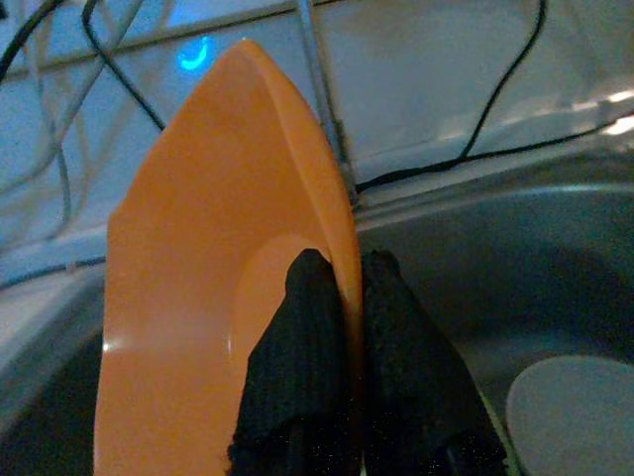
### Estimate, in the real 3D scene, the distance from the point at (202, 161) to the point at (75, 351).
Options: 2 inches | 4 inches | 8 inches
8 inches

### Estimate, in the real 3D scene, the distance from the point at (564, 342) to the point at (204, 245).
Options: 14 inches | 25 inches
14 inches

### Estimate, in the real 3D scene, the distance from the point at (580, 362) to the point at (139, 249).
Options: 14 inches | 7 inches
14 inches

### For this image, determine the depth of the point at (580, 362).
Options: 6 inches | 13 inches
13 inches

### So which is further, the point at (202, 161) or the point at (52, 248)?
Options: the point at (202, 161) | the point at (52, 248)
the point at (52, 248)

### the depth at the point at (564, 342)?
Options: 10 inches | 15 inches
15 inches

